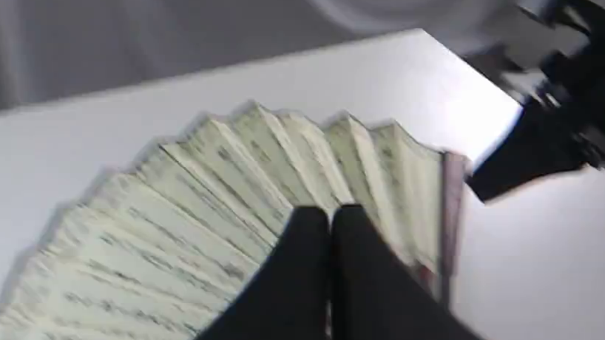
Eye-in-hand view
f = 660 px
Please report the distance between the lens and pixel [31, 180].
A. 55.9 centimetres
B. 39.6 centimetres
A.

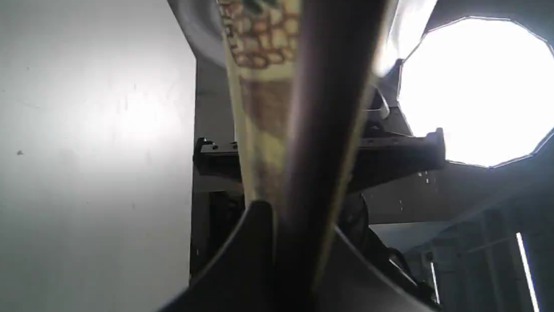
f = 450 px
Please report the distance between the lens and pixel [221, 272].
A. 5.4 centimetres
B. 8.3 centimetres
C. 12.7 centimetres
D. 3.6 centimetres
B.

